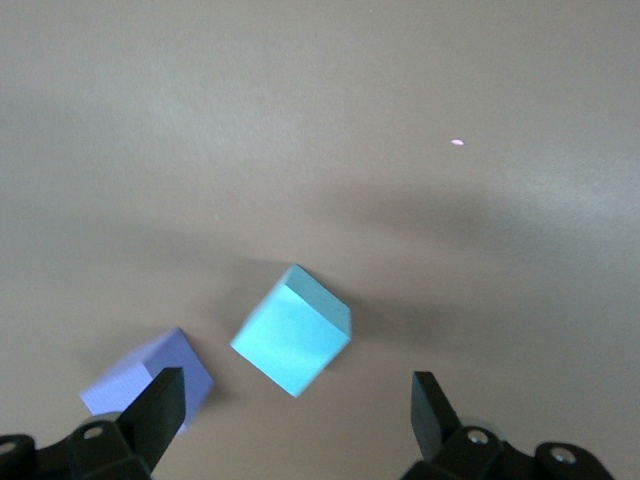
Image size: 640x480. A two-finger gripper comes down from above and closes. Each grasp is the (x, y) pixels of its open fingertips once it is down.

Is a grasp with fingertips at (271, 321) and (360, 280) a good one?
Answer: No

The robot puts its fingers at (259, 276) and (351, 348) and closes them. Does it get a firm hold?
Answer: Yes

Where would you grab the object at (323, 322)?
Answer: [[254, 291], [336, 358]]

